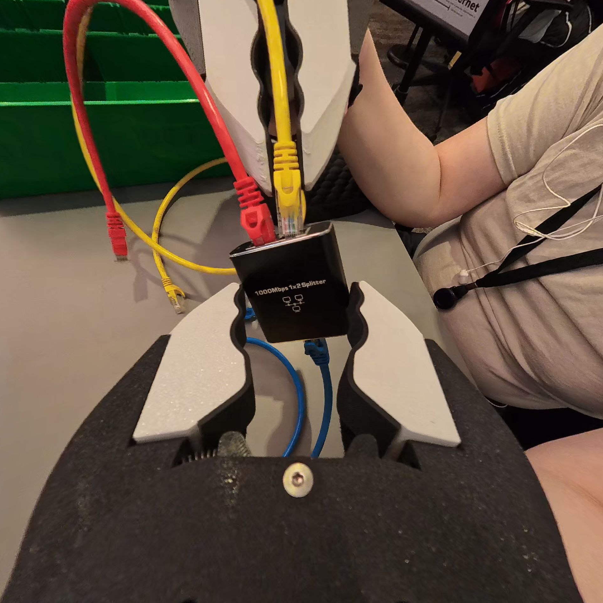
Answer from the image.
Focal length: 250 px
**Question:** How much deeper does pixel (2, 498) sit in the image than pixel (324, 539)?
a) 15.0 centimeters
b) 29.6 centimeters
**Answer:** a

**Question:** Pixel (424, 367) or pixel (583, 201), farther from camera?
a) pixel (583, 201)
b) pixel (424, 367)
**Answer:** a

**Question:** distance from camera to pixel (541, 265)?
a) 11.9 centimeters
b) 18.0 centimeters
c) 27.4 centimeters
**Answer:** c

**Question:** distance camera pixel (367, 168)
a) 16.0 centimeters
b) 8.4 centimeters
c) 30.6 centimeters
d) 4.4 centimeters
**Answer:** c

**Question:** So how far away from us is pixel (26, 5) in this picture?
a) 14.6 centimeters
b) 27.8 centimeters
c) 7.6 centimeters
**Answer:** b

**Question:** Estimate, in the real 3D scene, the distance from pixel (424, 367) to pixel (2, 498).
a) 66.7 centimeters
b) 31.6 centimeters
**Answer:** b

